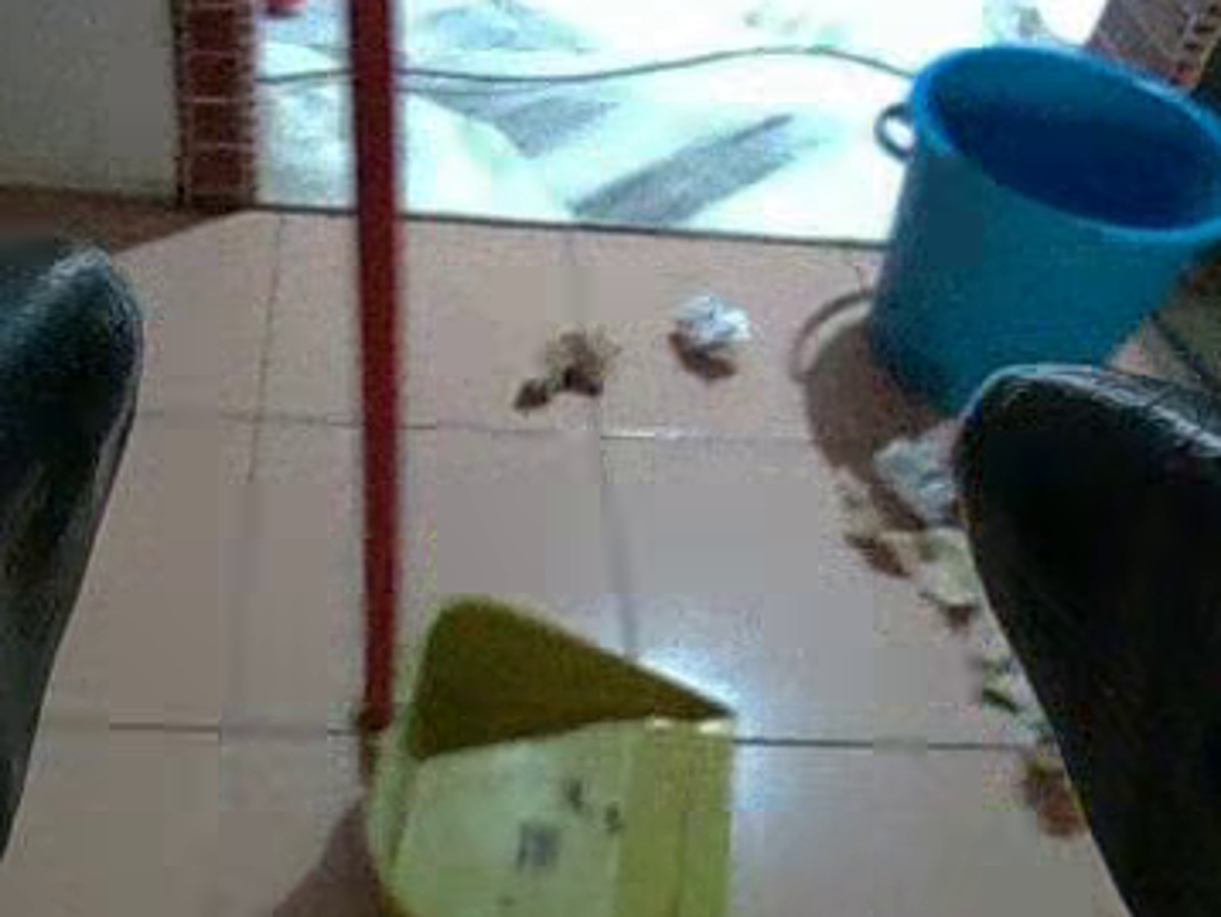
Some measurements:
Query: Would you say the bucket at (1076,243) is wider than 80cm? Answer yes or no.
Result: No
Query: Assuming the camera doesn't move, which way should the bucket at (1076,243) be pushed sideways so it sits in the horizontal centre of the image?
Result: left
